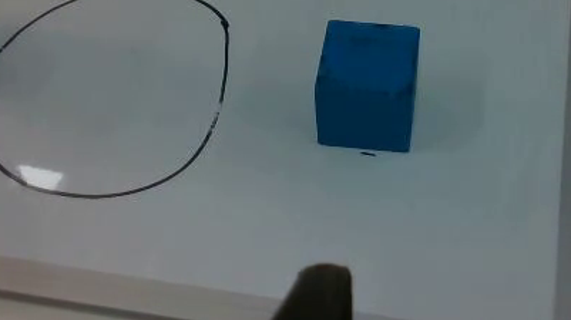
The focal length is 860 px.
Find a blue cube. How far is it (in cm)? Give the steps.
Pixel: (366, 83)
Endpoints: (360, 149), (370, 22)
Apparent size = sqrt((370 - 360)^2 + (149 - 22)^2) = 127 px
True size: about 6.8 cm
Distance = focal length * true size / apparent size = 860 * 6.8 / 127 = 46.0 cm
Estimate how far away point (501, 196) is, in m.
0.45
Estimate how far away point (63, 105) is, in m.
0.49
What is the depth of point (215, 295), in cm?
41.5
